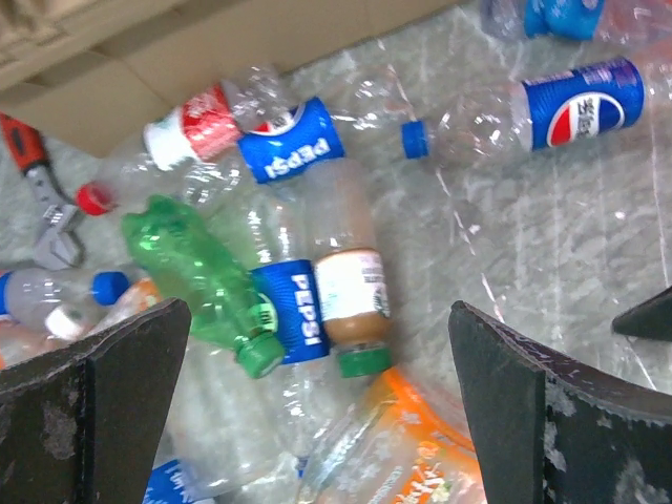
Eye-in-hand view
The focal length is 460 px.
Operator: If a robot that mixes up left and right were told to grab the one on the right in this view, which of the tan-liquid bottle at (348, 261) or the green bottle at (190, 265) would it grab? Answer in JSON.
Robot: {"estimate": "the green bottle"}
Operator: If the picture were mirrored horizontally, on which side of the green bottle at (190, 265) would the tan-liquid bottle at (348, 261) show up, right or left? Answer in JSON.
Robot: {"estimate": "left"}
